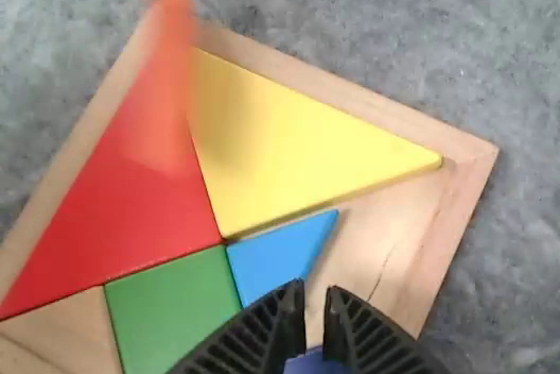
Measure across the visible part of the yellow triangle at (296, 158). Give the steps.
Actual size: about 4.4 cm
Edge pixels: (266, 228), (321, 102)
Size in pixels = sqrt((321 - 266)^2 + (228 - 102)^2) = 137 px
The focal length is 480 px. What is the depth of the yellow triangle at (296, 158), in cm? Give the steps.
Depth = focal length * actual size / size in pixels = 480 * 4.4 / 137 = 15.4 cm
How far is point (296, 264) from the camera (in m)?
0.143
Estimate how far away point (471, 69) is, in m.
0.160
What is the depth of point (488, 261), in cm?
14.6
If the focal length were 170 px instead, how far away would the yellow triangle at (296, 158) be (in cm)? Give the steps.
Depth = focal length * actual size / size in pixels = 170 * 4.4 / 137 = 5.5 cm
